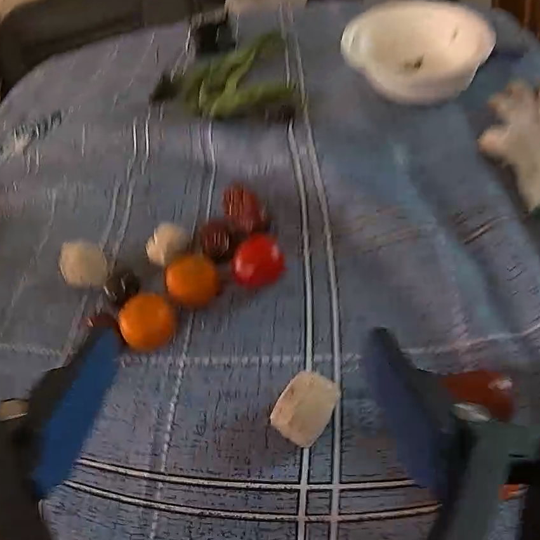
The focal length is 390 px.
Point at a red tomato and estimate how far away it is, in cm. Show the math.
Pixel: (257, 260)
Endpoints: (256, 234), (259, 287)
Size in pixels = sqrt((259 - 256)**2 + (287 - 234)**2) = 53 px
Real size ~ 3.1 cm
Depth = focal length * real size / size in pixels = 390 * 3.1 / 53 = 22.8 cm
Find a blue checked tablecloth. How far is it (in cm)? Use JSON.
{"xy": [434, 271], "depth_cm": 20.4}
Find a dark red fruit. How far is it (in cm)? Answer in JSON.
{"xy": [478, 392], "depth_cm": 14.1}
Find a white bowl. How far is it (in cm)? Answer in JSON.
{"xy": [419, 50], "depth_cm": 35.5}
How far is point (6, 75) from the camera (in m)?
1.48
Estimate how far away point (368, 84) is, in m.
0.36
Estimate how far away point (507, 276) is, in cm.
18.6
